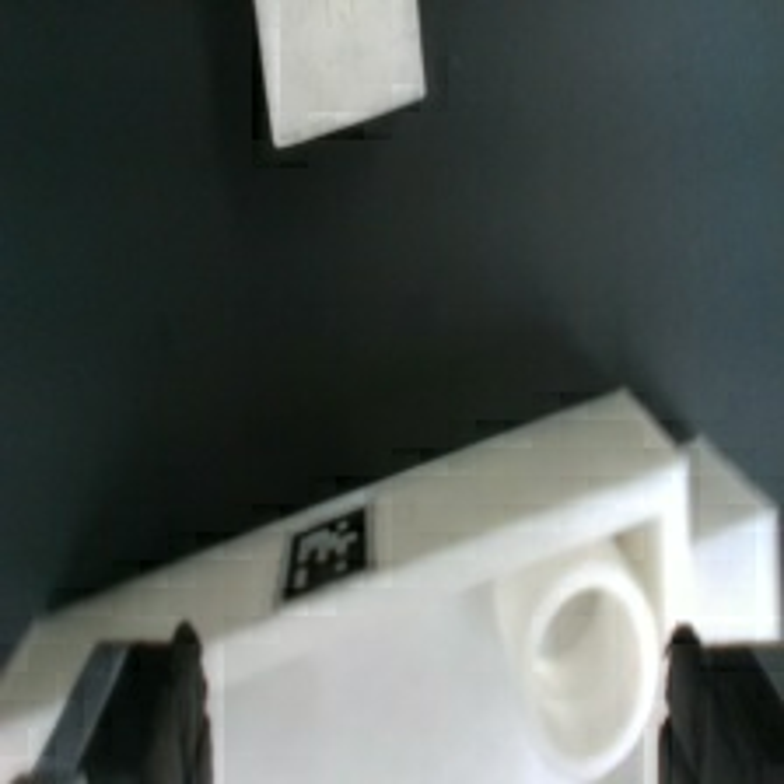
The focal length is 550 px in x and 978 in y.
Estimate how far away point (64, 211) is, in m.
0.137
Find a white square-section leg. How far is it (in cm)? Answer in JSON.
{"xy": [330, 68], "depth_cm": 10.7}
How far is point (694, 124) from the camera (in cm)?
14.2
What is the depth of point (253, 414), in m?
0.147
